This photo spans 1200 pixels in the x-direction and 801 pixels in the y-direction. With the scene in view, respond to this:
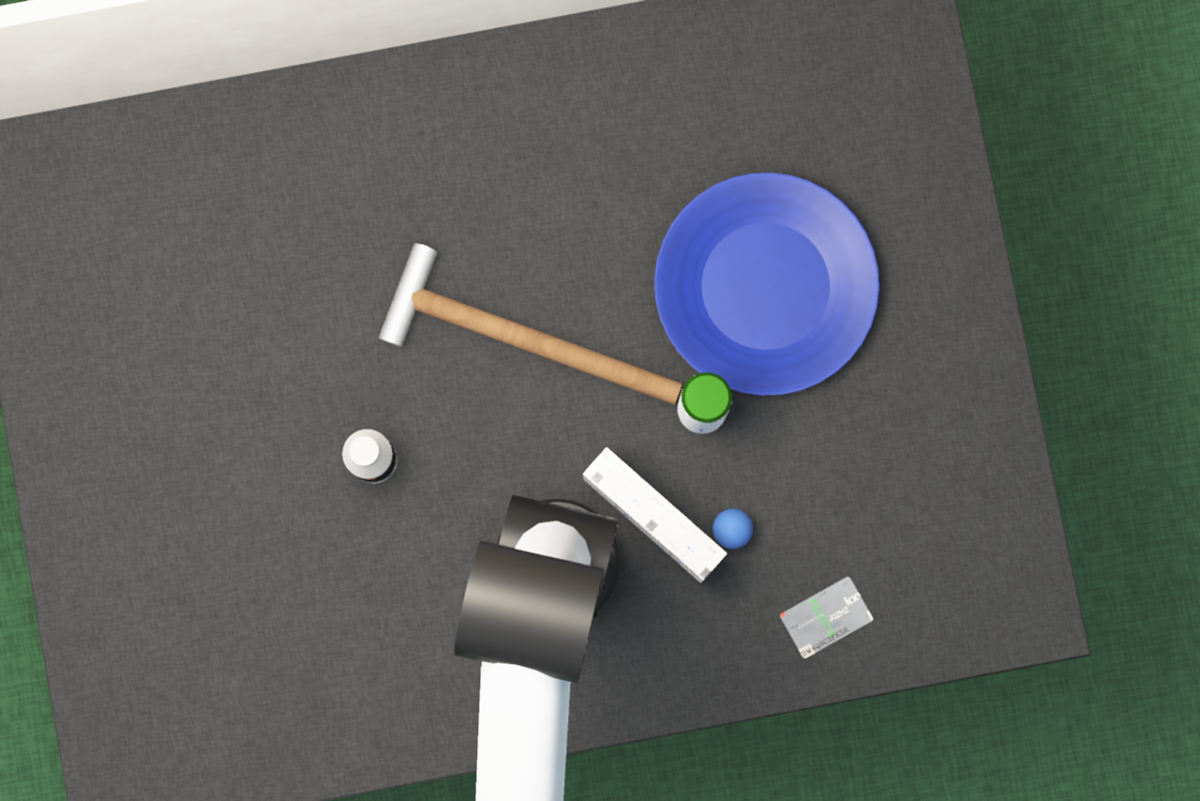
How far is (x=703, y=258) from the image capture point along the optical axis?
2998 mm

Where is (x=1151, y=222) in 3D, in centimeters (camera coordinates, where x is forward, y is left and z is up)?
(369.2, -73.7, 23.7)

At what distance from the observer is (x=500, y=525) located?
297.6 cm

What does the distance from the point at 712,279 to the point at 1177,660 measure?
3.340 feet

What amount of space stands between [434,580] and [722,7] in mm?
700

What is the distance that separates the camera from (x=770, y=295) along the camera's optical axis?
2.996 m

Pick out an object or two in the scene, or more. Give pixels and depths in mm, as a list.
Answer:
- card (826, 617): 2965 mm
- box (653, 515): 2891 mm

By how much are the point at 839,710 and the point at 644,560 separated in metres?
0.747

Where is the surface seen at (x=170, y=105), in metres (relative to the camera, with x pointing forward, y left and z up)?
(3.021, 0.470, 0.322)

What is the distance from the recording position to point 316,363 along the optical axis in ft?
9.820

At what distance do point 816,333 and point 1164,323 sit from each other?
0.863 m

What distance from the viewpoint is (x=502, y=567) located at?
2373 mm

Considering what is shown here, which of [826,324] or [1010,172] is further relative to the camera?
[1010,172]

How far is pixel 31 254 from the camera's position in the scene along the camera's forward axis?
300.5 centimetres

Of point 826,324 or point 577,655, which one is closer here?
point 577,655

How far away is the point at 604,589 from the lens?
293.4 centimetres

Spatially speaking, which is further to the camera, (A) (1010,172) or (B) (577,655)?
(A) (1010,172)

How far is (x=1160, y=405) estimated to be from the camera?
366.8cm
